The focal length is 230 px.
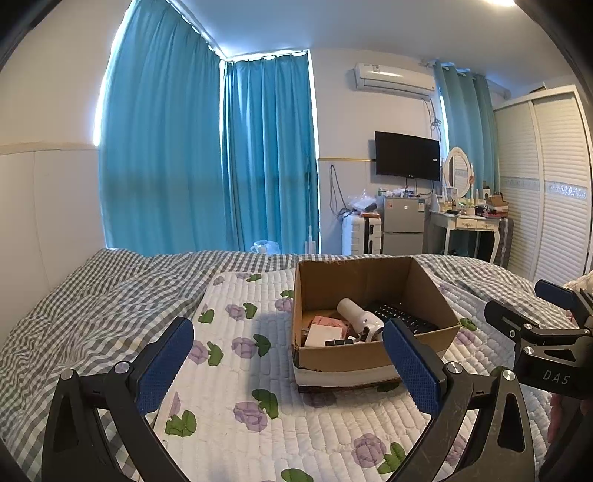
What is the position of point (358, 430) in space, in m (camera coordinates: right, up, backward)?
(0.085, -0.212, -0.204)

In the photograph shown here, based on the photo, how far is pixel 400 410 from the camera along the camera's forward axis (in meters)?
0.222

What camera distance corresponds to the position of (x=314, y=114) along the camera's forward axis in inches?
76.52

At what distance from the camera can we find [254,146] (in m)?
2.120

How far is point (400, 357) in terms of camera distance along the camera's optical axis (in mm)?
82

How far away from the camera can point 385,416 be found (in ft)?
0.711

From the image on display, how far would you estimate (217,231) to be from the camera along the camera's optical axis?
201.3cm

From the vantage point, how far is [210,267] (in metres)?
0.555

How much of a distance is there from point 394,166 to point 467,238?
1146mm

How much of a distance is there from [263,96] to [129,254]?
208.5 centimetres

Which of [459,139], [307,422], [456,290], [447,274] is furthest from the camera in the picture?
[459,139]

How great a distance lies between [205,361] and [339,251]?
2.083m

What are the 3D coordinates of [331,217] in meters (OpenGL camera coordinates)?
(0.425, 0.354, -2.181)

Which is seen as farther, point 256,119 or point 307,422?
point 256,119

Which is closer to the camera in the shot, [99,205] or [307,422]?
[307,422]

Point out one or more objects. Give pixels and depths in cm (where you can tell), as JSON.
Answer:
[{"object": "small white box", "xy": [322, 334], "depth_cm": 32.6}, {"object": "black remote", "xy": [402, 315]}, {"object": "open cardboard box", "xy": [426, 297], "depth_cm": 31.6}, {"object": "small fridge", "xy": [402, 226], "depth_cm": 174.6}, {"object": "white dressing table", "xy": [470, 223], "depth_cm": 154.8}, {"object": "grey checked bedspread", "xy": [93, 297], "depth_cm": 45.6}]

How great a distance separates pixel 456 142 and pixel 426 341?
2.527 meters

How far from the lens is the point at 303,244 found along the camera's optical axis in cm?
235.4
